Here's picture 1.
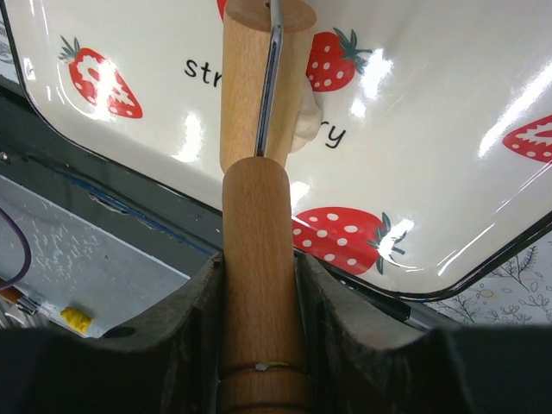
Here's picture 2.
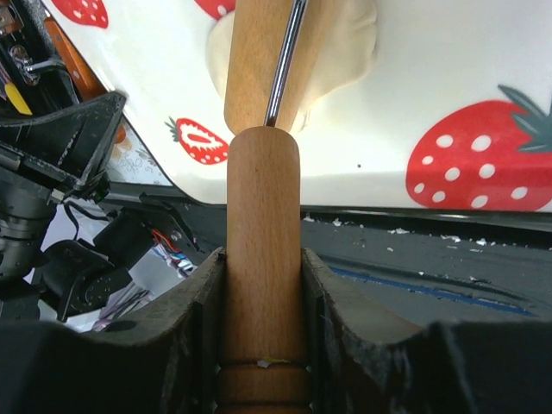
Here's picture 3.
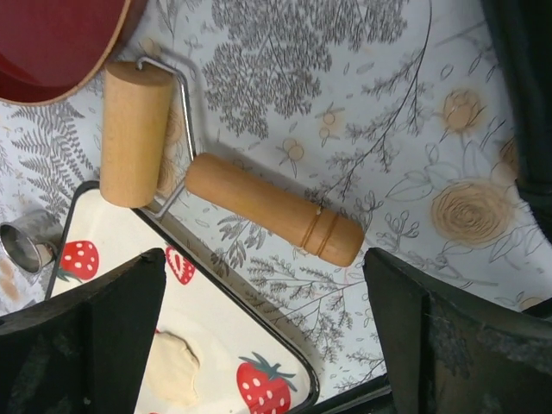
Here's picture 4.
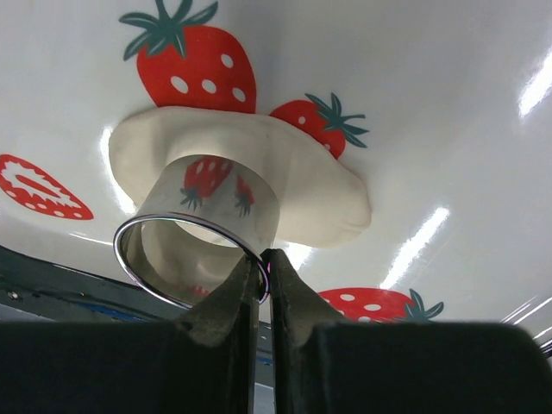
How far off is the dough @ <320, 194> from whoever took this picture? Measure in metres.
0.160
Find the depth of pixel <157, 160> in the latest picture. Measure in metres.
0.167
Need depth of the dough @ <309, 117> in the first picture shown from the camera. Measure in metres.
0.204
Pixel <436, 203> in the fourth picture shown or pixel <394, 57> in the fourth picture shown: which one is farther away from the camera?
pixel <436, 203> in the fourth picture shown
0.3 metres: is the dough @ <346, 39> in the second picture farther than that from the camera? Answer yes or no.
No
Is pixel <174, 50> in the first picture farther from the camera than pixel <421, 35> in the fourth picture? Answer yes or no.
Yes
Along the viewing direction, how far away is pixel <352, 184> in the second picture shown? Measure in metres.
0.249
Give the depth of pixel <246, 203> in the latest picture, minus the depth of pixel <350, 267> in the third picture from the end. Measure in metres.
-0.180
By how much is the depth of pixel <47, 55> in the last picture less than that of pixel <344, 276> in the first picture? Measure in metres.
0.169
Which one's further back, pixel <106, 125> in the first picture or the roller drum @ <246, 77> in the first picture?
pixel <106, 125> in the first picture
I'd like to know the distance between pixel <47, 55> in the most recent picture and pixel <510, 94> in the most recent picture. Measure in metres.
0.170
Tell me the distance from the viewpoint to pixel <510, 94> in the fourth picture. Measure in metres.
0.120
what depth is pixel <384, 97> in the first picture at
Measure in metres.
0.203
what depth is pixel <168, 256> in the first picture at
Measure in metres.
0.392
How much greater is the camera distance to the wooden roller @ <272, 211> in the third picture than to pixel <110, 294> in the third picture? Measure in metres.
0.127
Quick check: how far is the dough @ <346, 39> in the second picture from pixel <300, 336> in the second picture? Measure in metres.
0.139
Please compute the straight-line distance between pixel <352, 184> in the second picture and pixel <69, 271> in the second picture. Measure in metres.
0.338
